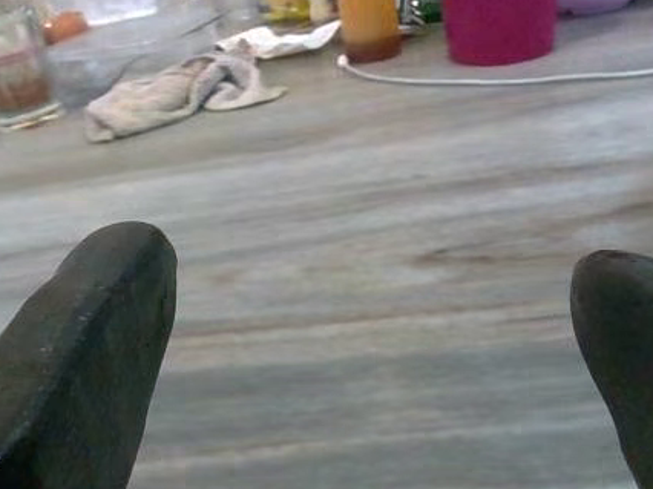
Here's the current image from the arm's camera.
Say the depth of the spot at pixel column 515, row 34. Answer in a sentence.
Measured from the camera, the spot at pixel column 515, row 34 is 0.459 metres away.
What's the distance from my viewpoint to the spot at pixel column 101, row 143? Answer in a sentence.
The depth at the spot at pixel column 101, row 143 is 0.480 metres.
Quick one: depth of the spot at pixel column 460, row 290? Answer in a sentence.
From where the picture was taken, the spot at pixel column 460, row 290 is about 0.237 metres away.
When you look at this photo, can you tell me which of the two, the spot at pixel column 517, row 236 or the spot at pixel column 261, row 482, is positioned farther away from the camera that took it? Answer in a sentence.
Comparing the spot at pixel column 517, row 236 with the spot at pixel column 261, row 482, the object at greater depth is the spot at pixel column 517, row 236.
Hey, which is nearer the camera, the spot at pixel column 368, row 359 or the spot at pixel column 250, row 471? Answer in a sentence.
In this photo, of the spot at pixel column 368, row 359 and the spot at pixel column 250, row 471, the one closer to the camera is the spot at pixel column 250, row 471.
